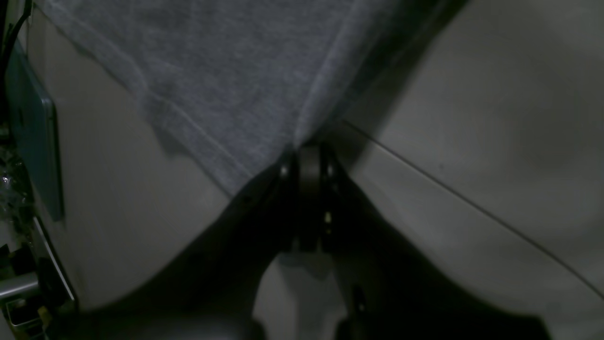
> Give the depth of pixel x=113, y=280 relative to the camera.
Pixel x=113, y=280 has a depth from the camera of 30.6 cm.
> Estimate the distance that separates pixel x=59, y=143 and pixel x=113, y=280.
Between pixel x=59, y=143 and pixel x=113, y=280, the distance is 18.0 cm.
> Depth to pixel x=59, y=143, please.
The camera is separated from pixel x=59, y=143 by 30.9 cm.
